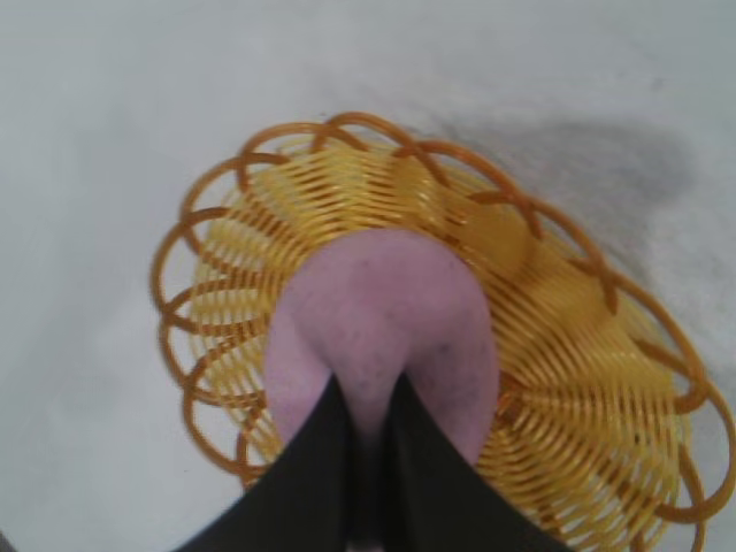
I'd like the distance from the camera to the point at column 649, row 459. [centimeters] 15.9
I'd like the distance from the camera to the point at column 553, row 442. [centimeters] 18.0
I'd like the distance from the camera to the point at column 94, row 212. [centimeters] 25.3
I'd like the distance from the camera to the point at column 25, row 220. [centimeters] 26.6
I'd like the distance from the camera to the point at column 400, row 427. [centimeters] 9.6
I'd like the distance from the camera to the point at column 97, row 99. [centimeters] 25.2
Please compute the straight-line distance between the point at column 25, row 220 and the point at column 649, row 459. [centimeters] 26.2
